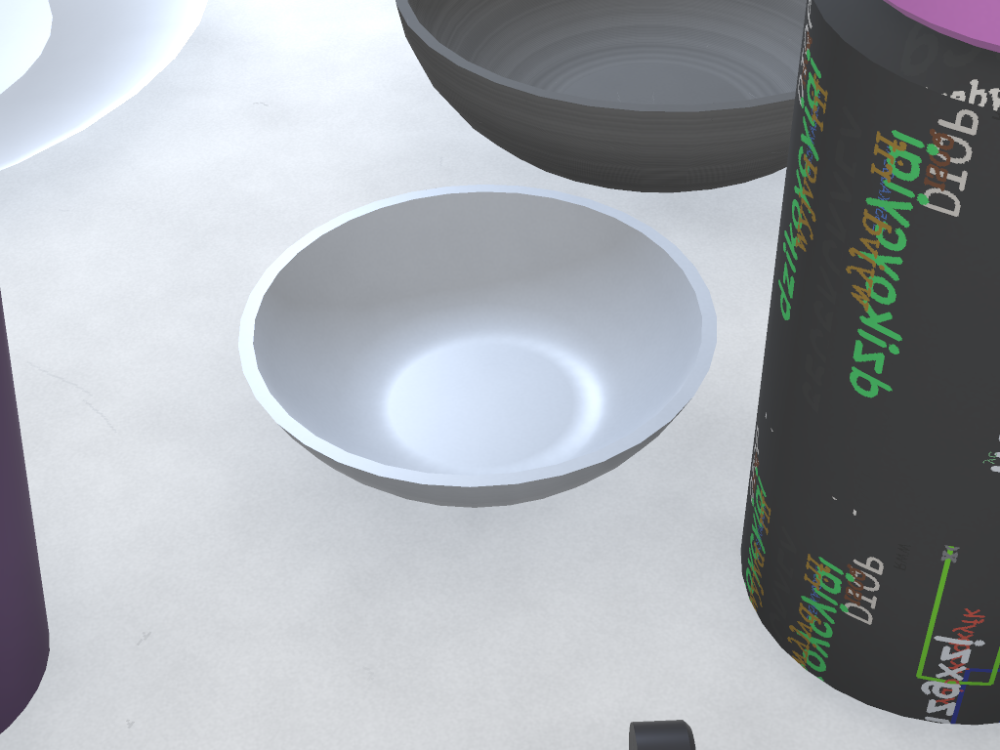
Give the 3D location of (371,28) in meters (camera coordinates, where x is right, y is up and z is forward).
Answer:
(-0.039, 0.106, 0.464)

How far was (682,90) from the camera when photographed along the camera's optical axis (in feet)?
1.394

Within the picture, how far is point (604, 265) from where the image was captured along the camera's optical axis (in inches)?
13.42

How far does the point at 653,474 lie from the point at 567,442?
0.75 inches

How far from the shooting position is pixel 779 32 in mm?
432

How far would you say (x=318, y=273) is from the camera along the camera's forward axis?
0.335 m

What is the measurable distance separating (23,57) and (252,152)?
88mm

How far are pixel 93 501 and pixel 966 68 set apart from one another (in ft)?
0.656

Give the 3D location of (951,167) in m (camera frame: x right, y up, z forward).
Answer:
(0.058, 0.027, 0.194)

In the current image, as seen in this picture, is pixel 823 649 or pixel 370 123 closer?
pixel 823 649

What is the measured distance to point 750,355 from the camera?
13.53 inches

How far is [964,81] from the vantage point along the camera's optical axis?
0.188 m

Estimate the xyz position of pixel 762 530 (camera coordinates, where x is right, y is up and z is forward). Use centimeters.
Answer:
(4.6, -2.8, 26.8)

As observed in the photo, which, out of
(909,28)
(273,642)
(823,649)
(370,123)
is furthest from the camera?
(370,123)

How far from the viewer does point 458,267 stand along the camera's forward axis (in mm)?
350

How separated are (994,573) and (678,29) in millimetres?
249

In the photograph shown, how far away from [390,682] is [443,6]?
21.0 cm

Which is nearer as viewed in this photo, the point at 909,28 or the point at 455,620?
the point at 909,28

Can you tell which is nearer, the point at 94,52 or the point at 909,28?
the point at 909,28

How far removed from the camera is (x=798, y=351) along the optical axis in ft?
0.773

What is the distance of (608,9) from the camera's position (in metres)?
0.446

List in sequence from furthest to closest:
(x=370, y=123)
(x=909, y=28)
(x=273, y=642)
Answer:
(x=370, y=123)
(x=273, y=642)
(x=909, y=28)

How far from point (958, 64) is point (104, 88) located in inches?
11.05
